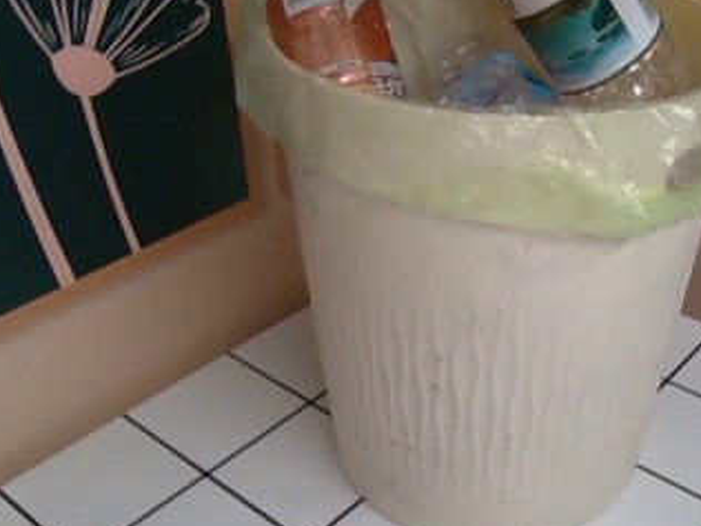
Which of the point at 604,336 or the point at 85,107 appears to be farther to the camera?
the point at 85,107

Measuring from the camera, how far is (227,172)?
0.703 m

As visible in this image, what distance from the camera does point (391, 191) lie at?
16.04 inches

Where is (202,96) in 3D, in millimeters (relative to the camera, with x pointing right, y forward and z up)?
(-103, 663, 117)

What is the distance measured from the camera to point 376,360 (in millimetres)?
490

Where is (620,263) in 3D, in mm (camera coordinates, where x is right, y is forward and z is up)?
(132, 419, 0)

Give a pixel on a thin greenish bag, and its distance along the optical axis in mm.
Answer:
(502,145), 376 mm

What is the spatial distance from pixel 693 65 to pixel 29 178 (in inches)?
16.07

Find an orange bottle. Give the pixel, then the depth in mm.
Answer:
[324, 23], 447 mm

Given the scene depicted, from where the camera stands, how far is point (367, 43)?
0.450 meters

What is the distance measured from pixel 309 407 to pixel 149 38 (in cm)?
28.0

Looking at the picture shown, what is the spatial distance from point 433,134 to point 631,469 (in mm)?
304

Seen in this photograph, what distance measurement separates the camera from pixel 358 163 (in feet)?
1.347

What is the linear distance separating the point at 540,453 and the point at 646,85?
0.694 ft

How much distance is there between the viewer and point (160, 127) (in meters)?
0.646

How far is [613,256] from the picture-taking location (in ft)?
1.360

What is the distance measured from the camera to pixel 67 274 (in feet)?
2.062

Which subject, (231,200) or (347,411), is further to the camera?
(231,200)

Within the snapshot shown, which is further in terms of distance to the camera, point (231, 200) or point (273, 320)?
point (273, 320)
